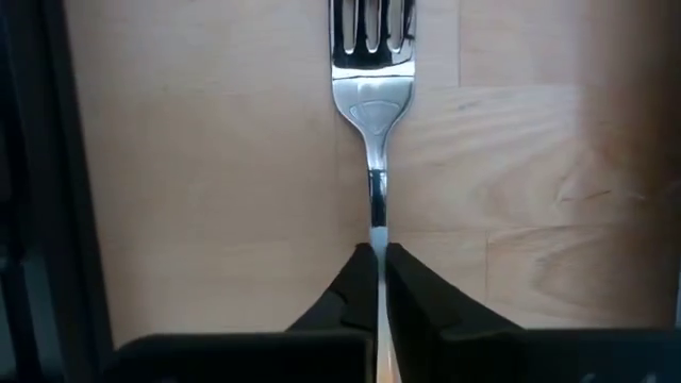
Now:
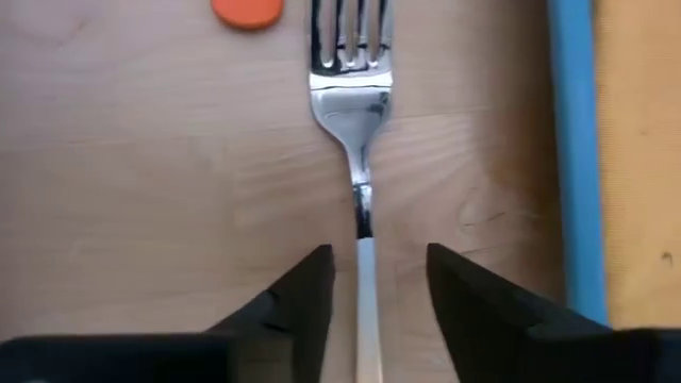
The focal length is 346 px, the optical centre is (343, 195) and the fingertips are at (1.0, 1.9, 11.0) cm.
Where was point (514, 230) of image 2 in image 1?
[618, 210]
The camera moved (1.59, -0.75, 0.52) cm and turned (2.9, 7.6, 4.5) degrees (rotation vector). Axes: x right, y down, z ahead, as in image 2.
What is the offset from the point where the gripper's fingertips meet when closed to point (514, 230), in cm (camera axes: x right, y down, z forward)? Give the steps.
In image 1: (618, 210)
Lens distortion: small
Corrected for the turn = (618, 210) rotated by (-2.9, -7.6, -4.5) degrees = (551, 207)
Disparity in x = 551 - 514 = 37 px
Pixels from centre = 551 - 343 = 208 px
Depth = (focal length * move right - pixels from centre * move ahead) / disparity = (346 * 1.59 - 208 * 0.52) / 37 = (550.14 - 108.16) / 37 = 441.98 / 37 = 11.9 cm
Right of the camera = (x - centre x) * depth / focal length = (514 - 343) * 11.9 / 346 = 5.9 cm
Down from the camera = (y - centre y) * depth / focal length = (230 - 195) * 11.9 / 346 = 1.2 cm
Offset = (right, down, depth) - fingertips = (5.9, 1.2, 11.9) - (1.0, 1.9, 11.0) = (4.9, -0.7, 0.9) cm
Would closing now pinch that exact spot? maybe
